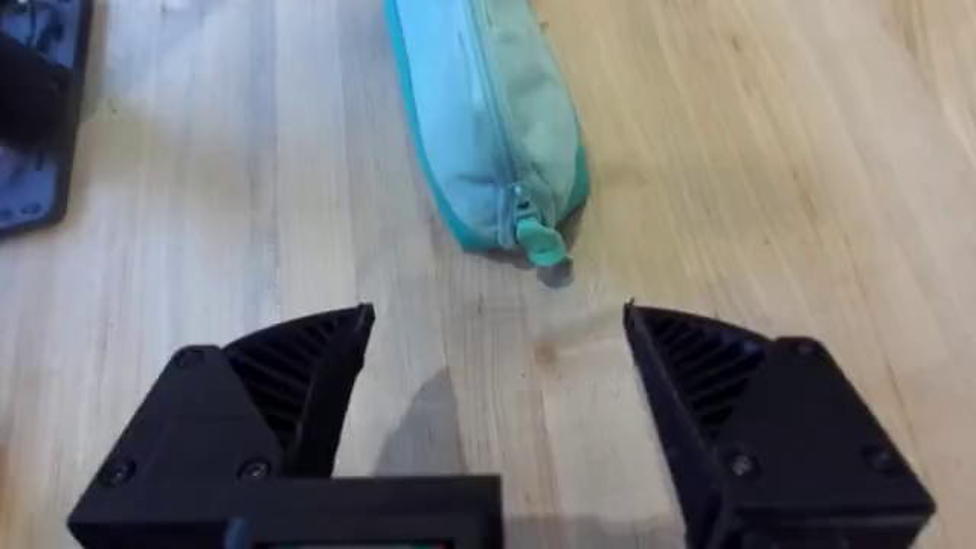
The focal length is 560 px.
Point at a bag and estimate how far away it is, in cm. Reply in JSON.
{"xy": [485, 93], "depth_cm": 22.6}
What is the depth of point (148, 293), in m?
0.333
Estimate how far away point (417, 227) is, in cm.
31.6
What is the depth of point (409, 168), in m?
0.331
